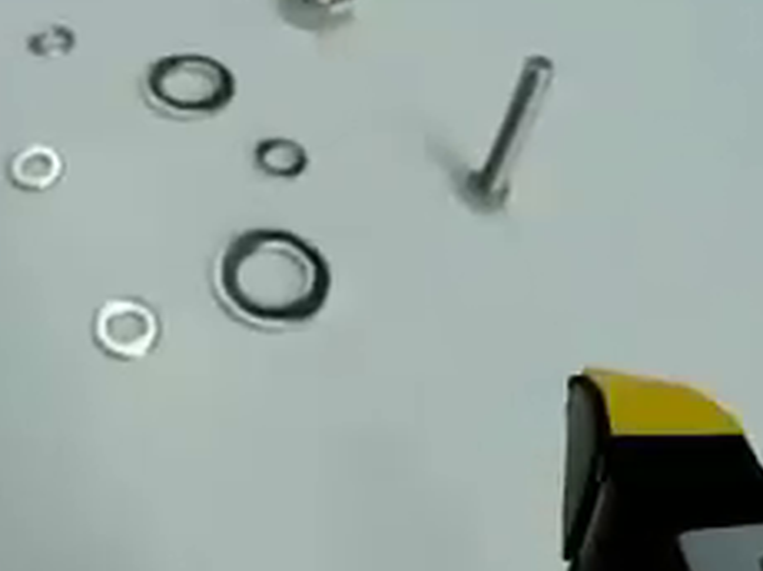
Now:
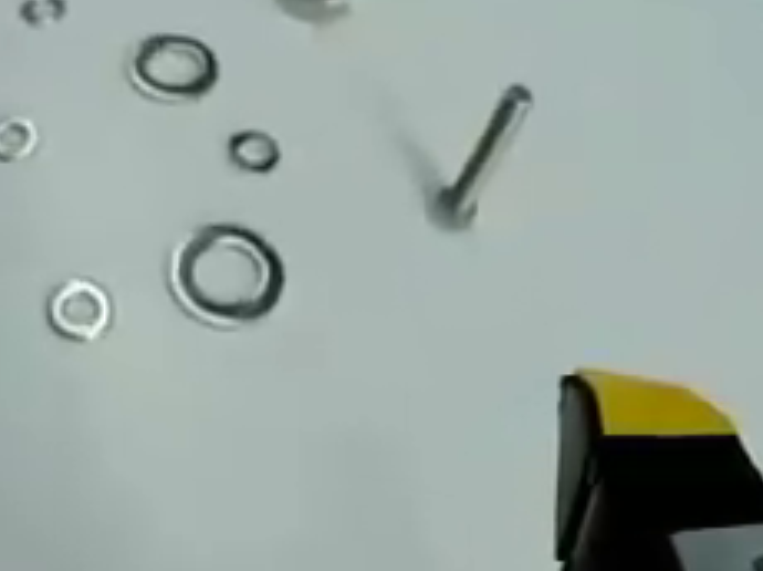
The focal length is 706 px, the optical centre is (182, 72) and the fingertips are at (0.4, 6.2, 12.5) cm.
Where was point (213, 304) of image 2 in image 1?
[261, 307]
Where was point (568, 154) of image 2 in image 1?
[586, 134]
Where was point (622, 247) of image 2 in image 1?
[652, 213]
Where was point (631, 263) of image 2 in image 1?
[663, 228]
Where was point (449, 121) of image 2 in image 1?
[468, 108]
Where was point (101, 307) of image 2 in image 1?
[147, 323]
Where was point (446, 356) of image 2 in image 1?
[497, 336]
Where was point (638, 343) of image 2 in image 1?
[679, 304]
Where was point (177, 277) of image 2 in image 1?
[221, 285]
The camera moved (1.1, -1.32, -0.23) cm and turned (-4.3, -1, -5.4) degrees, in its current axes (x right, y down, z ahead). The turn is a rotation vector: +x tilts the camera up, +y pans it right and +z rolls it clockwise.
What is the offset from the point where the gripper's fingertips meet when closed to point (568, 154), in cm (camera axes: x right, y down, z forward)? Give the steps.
Match in image 1: (586, 134)
Lens distortion: too large to triangulate
Depth: about 25.7 cm
Right of the camera: about 15.8 cm
Down from the camera: about 3.4 cm
Offset = (right, down, depth) - fingertips = (15.8, 3.4, 25.7) - (0.4, 6.2, 12.5) = (15.4, -2.8, 13.2) cm
Is that point where the fingertips would close? no
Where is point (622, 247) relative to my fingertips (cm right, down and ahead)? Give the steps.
Match in image 1: (652, 213)
Lens distortion: too large to triangulate
Depth: about 22.4 cm
Right of the camera: about 16.7 cm
Down from the camera: about 6.6 cm
Offset = (right, down, depth) - fingertips = (16.7, 6.6, 22.4) - (0.4, 6.2, 12.5) = (16.3, 0.4, 9.9) cm
Is that point where the fingertips would close? no
